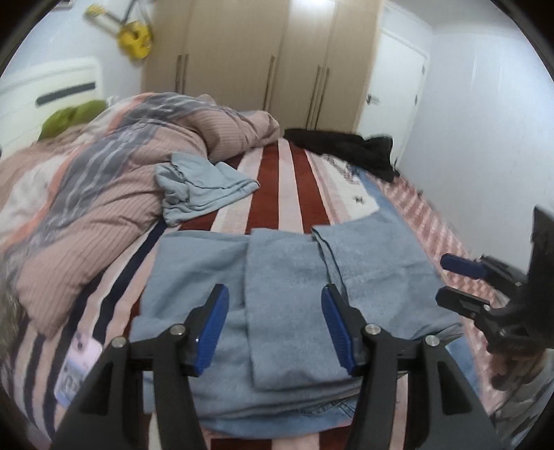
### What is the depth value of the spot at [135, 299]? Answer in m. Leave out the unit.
0.285

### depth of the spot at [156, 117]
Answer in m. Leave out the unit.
0.516

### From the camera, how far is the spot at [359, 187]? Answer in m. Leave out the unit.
0.771

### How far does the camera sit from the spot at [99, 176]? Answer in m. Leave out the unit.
0.383

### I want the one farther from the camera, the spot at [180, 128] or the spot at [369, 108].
spot at [369, 108]

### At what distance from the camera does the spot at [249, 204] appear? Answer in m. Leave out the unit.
0.567

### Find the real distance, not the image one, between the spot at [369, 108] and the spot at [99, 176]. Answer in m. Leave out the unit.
2.756

